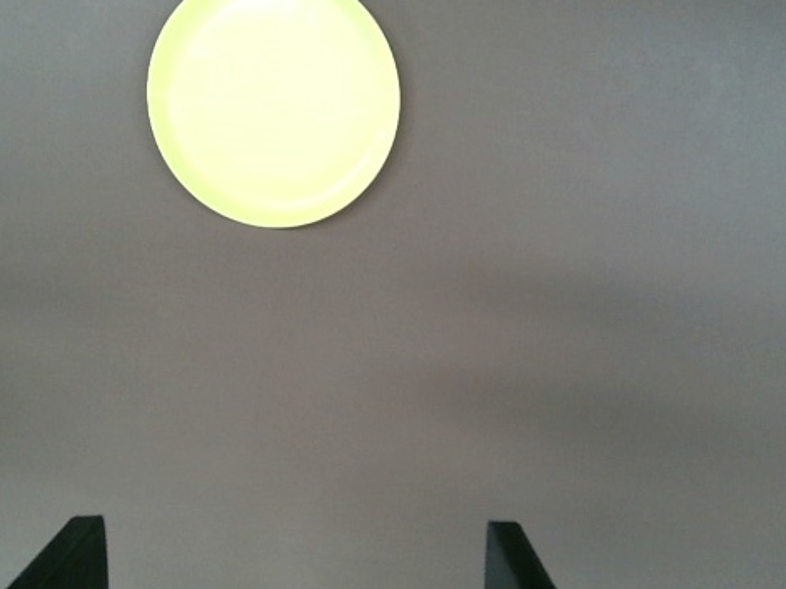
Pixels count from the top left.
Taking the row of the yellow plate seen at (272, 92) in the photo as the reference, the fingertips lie below it.
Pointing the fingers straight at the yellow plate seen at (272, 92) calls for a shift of 4.1 centimeters left and 17.6 centimeters up.
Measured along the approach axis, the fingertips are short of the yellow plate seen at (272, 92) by 34.1 centimeters.
